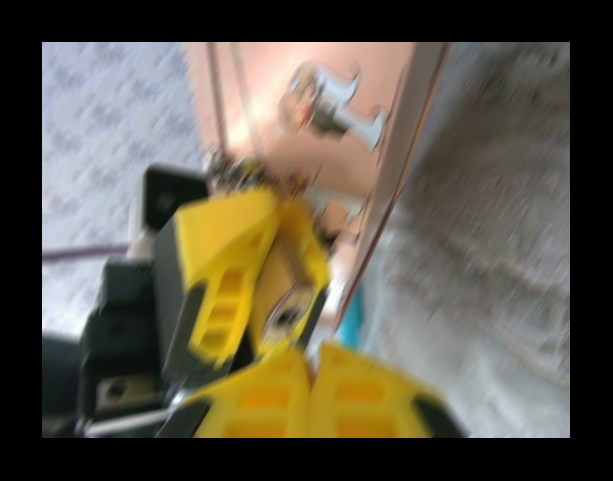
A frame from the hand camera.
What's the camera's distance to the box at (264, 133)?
approx. 121 mm
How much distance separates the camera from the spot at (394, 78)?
approx. 87 mm
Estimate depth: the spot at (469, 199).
approx. 224 mm
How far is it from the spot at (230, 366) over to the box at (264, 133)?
approx. 90 mm
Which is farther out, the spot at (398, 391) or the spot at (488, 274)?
the spot at (488, 274)
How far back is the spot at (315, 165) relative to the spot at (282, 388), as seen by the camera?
approx. 49 mm
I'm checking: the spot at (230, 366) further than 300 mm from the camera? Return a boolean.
false
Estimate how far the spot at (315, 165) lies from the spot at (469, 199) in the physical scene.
approx. 152 mm
